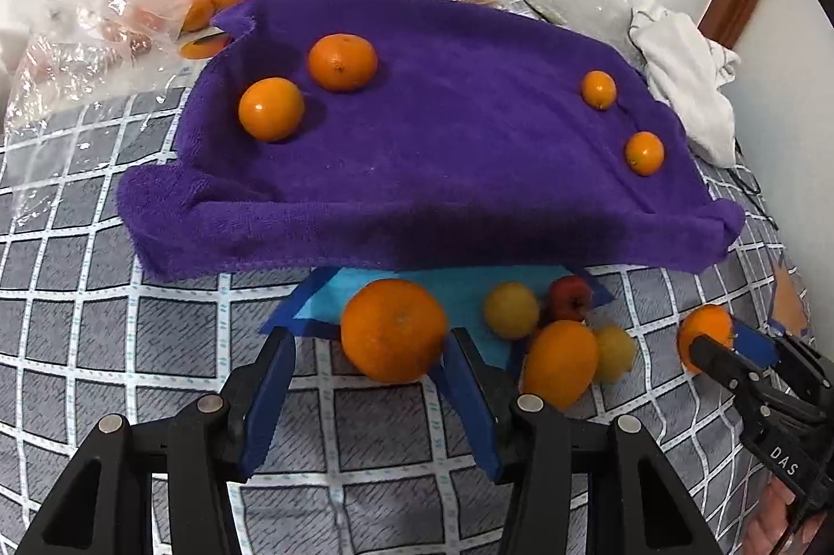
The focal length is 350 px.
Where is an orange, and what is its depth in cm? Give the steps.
Pixel: (392, 324)
Opposite edges: (358, 369), (428, 292)
Size in the image = sqrt((428 - 358)^2 + (369 - 292)^2) = 104 px
Physical size: about 3.7 cm
Distance from the camera = focal length * physical size / size in the image = 350 * 3.7 / 104 = 12.5 cm
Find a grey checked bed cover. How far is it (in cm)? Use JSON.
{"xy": [369, 495], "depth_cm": 10.8}
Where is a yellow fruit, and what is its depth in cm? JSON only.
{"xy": [510, 307], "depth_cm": 13.2}
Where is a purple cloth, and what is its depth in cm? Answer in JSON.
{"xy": [472, 151], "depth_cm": 18.8}
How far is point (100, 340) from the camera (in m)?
0.12
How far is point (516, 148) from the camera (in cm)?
19.4
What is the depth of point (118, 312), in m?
0.13
